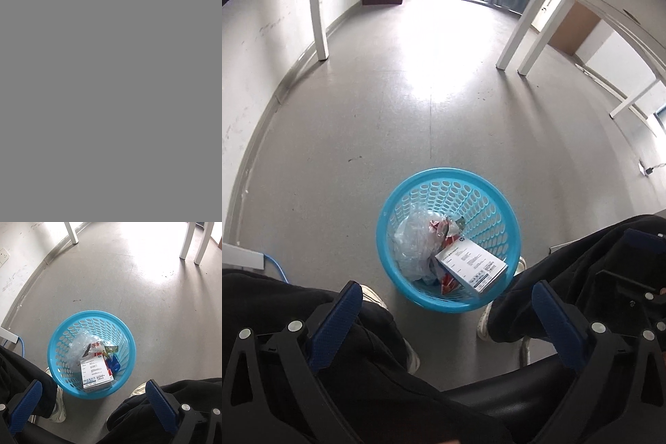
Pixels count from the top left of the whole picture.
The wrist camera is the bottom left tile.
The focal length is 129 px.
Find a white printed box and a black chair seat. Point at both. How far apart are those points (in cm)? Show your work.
White printed box: pixel (94, 371), depth: about 34.4 cm
Black chair seat: pixel (52, 441), depth: about 18.1 cm
Gap in the image plane: about 13.2 cm
Depth gap = 34.4 - 18.1 = 16.3 cm
Distance = sqrt(gap in the image plane^2 + depth gap^2) = sqrt(13.2^2 + 16.3^2) = 21.0 cm
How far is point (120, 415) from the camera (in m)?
0.34
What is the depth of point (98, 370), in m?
0.34
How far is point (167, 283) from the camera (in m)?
0.65
